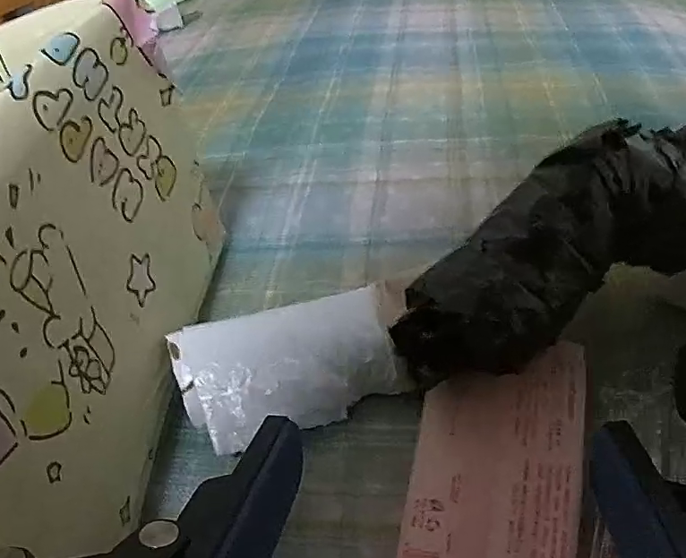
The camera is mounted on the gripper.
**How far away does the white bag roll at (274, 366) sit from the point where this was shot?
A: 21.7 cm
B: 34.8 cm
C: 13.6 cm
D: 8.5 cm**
C

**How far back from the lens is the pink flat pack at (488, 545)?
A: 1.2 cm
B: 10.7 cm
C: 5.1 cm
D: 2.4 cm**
B

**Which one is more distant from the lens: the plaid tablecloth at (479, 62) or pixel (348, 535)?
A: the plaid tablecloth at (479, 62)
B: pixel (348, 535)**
A

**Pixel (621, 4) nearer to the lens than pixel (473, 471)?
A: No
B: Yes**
A

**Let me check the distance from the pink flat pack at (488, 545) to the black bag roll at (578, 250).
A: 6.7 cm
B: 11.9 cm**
A

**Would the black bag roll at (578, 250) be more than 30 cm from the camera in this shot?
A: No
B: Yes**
A

